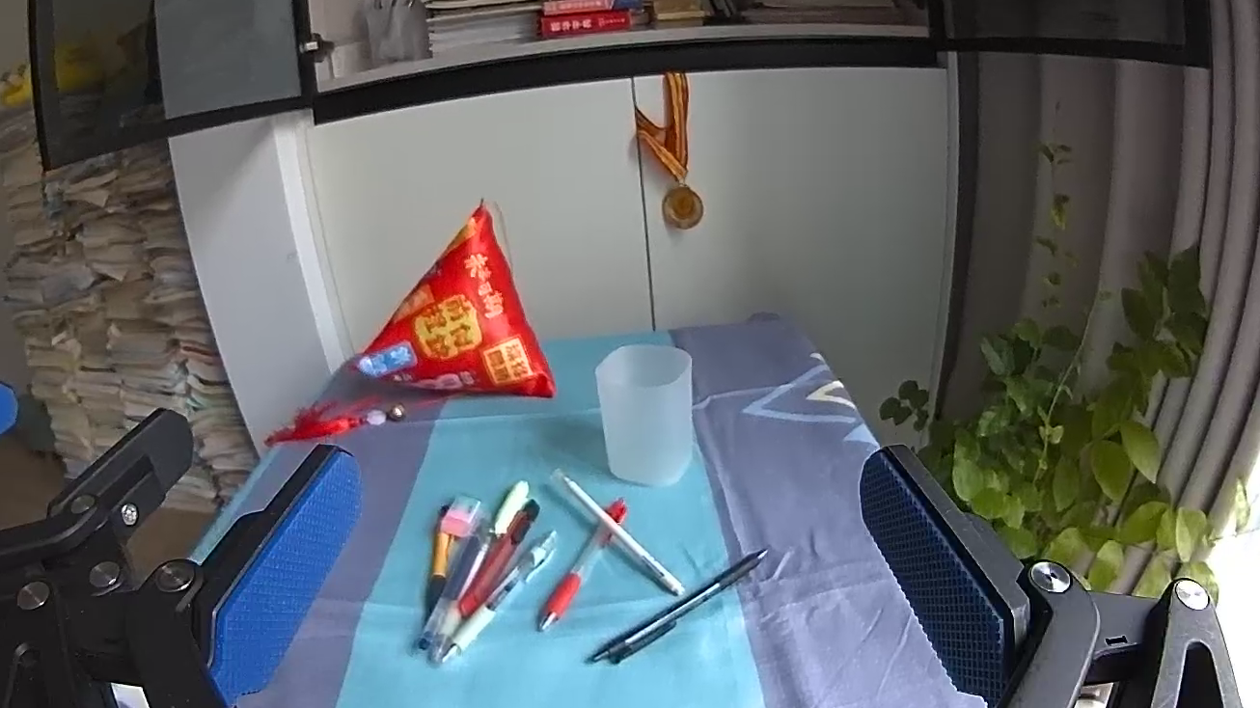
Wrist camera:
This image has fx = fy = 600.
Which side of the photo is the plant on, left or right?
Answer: Right
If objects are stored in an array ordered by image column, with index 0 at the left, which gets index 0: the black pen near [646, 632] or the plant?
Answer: The black pen
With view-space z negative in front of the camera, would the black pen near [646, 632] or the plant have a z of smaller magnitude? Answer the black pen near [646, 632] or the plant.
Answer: The black pen
